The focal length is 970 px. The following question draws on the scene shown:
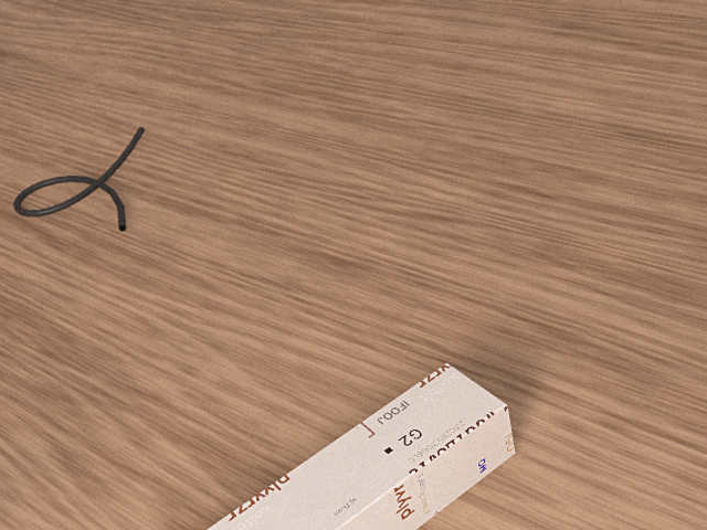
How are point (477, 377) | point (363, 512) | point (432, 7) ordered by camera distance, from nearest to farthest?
1. point (363, 512)
2. point (477, 377)
3. point (432, 7)

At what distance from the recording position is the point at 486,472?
0.464m

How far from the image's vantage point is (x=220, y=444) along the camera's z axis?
1.710 feet

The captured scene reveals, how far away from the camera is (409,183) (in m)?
0.692

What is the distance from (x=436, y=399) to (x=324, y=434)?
0.251 ft

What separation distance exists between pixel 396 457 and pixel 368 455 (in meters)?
0.013

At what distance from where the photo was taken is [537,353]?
525 millimetres

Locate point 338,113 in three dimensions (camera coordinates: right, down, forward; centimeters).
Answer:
(-1.2, -12.6, 80.4)

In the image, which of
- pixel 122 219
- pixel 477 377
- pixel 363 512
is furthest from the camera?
pixel 122 219

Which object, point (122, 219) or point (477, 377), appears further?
point (122, 219)

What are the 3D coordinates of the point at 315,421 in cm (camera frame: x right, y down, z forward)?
(-2.0, 8.4, 52.0)

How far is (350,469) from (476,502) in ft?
0.208

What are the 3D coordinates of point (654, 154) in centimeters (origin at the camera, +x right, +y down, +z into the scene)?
(20.6, -7.6, 65.7)

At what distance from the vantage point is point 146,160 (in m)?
0.807

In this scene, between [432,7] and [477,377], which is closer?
[477,377]

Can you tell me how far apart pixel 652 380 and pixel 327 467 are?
175 mm

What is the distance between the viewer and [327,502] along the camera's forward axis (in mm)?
427

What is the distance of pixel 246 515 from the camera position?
432 millimetres

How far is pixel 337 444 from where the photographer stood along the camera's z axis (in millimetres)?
454

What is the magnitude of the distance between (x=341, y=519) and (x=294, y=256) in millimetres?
260

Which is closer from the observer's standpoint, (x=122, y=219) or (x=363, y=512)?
(x=363, y=512)

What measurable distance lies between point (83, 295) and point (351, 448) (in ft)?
0.950

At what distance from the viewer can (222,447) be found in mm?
519
